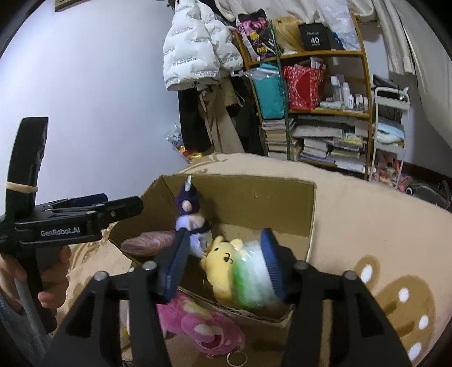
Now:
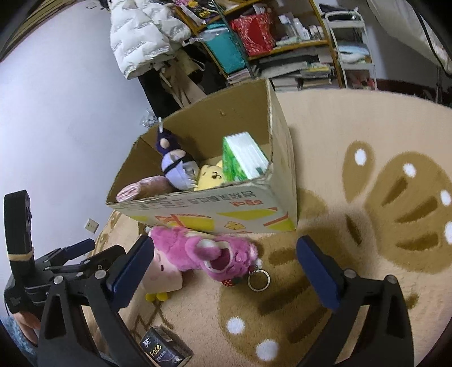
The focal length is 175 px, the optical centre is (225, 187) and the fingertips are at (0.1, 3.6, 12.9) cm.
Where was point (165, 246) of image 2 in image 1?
[161, 312]
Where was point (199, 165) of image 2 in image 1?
[213, 234]
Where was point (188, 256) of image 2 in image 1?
[182, 329]
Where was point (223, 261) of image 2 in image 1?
[213, 343]
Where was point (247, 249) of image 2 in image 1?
[236, 337]
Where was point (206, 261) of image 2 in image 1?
[198, 340]
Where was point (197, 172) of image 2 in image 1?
[210, 243]
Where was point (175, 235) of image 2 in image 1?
[173, 305]
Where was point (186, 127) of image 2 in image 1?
[212, 188]
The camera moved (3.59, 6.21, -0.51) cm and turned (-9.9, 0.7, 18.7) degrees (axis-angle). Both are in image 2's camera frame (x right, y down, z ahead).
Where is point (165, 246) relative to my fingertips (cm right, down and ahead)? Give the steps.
Same point in image 1: (161, 312)
Lens distortion: too large to triangulate
Estimated depth: about 17.6 cm
Right of the camera: about -6.6 cm
Down from the camera: about 6.5 cm
From the fingertips = (right, down, depth) - fingertips = (-6.6, 6.5, 17.6) - (0.1, 3.6, 12.9) = (-6.7, 2.9, 4.7) cm
Would the fingertips close on that exact spot? no
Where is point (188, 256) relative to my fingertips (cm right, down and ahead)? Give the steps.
Same point in image 1: (182, 329)
Lens distortion: too large to triangulate
Estimated depth: about 16.6 cm
Right of the camera: about -3.7 cm
Down from the camera: about 7.0 cm
From the fingertips = (right, down, depth) - fingertips = (-3.7, 7.0, 16.6) - (0.1, 3.6, 12.9) = (-3.8, 3.4, 3.7) cm
Would the fingertips close on that exact spot? no
